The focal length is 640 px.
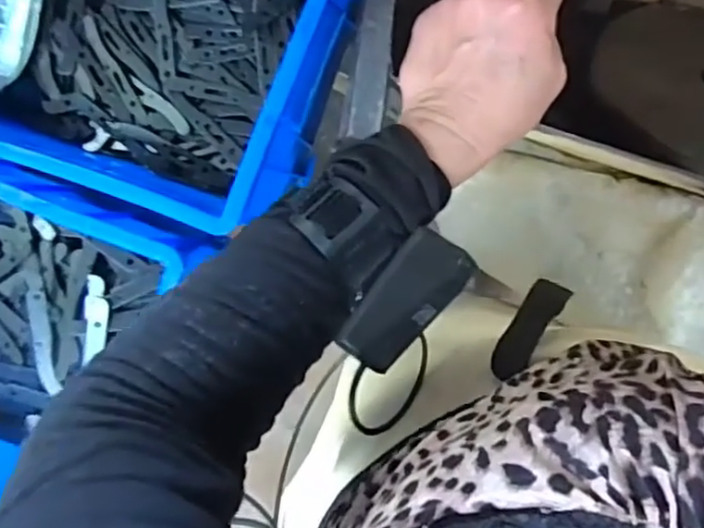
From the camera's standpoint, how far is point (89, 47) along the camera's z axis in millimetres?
623

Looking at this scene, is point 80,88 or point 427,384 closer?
point 427,384

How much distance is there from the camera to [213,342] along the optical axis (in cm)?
28.3

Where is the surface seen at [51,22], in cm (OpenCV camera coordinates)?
(-30.1, -24.5, 63.5)

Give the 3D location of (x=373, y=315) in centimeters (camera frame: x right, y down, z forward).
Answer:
(1.0, 2.2, 30.3)

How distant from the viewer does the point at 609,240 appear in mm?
501

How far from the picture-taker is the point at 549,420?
204mm

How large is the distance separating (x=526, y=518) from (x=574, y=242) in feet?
1.182

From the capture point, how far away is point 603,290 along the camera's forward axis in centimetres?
52.6

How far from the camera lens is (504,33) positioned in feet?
1.048

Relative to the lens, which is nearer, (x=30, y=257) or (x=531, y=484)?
(x=531, y=484)

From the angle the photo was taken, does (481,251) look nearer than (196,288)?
No

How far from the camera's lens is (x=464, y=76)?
0.328 metres

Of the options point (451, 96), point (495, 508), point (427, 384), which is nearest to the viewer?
point (495, 508)

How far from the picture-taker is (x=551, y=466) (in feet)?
0.624

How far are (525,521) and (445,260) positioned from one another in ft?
0.452

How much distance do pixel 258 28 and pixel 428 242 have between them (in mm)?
362

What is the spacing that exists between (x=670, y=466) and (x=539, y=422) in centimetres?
3.9

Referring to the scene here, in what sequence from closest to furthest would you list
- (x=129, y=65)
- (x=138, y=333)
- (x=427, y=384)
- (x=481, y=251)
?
(x=138, y=333) < (x=427, y=384) < (x=481, y=251) < (x=129, y=65)

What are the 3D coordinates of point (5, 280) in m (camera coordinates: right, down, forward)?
(-0.352, 0.013, 0.677)

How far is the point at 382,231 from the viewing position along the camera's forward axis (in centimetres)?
31.8

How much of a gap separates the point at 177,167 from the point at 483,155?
370 millimetres
